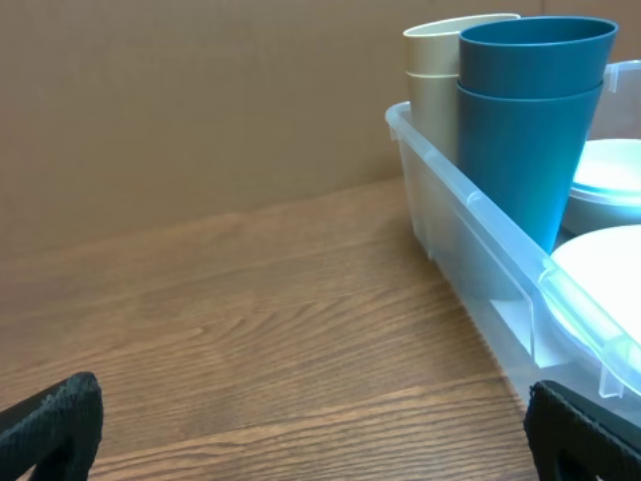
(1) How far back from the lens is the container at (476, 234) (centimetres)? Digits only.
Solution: 24.8
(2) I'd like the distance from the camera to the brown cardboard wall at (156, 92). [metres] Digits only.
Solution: 0.530
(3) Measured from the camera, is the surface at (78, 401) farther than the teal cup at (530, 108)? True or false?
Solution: False
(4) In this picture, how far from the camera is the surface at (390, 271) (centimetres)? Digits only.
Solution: 42.3
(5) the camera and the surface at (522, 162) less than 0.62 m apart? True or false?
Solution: True
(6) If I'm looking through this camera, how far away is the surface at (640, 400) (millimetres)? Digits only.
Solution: 142
